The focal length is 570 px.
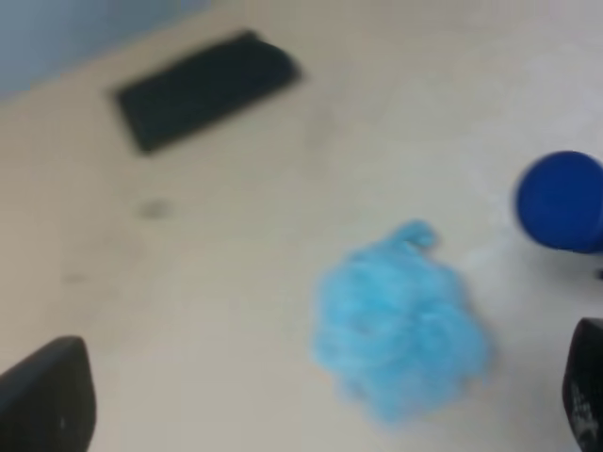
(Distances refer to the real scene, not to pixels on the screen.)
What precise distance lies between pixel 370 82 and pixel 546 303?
0.929ft

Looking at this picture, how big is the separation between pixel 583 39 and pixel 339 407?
0.51m

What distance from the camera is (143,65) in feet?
1.90

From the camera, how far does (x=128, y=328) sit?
49.9 centimetres

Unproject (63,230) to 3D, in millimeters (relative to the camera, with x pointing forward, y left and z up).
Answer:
(515, 211, -6)

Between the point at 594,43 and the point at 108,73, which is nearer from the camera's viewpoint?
the point at 108,73

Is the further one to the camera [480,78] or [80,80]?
[480,78]

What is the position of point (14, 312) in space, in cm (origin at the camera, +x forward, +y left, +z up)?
(48.9, 24.1, -7.5)

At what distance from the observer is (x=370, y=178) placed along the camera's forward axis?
579 millimetres

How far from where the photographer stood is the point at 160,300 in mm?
511

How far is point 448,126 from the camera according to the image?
61.0 cm

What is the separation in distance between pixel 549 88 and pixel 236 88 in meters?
0.35

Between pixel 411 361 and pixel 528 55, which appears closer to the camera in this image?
pixel 411 361

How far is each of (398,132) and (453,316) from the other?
0.692ft

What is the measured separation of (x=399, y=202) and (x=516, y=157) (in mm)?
144

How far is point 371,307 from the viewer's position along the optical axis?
0.50 m

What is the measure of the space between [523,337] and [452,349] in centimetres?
9.4

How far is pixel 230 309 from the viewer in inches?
20.41

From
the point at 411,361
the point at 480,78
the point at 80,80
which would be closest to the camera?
the point at 411,361

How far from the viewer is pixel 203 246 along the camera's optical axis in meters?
0.53

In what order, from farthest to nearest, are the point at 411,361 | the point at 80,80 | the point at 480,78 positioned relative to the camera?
the point at 480,78, the point at 80,80, the point at 411,361

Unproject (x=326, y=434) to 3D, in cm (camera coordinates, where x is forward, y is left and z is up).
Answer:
(49.8, -2.3, -18.3)

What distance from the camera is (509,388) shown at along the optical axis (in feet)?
1.66
